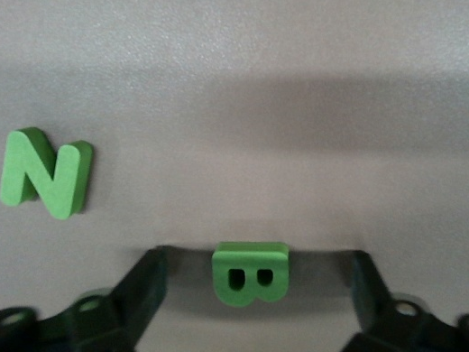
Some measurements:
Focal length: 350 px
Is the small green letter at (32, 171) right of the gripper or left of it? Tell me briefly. Pretty sure it's left.
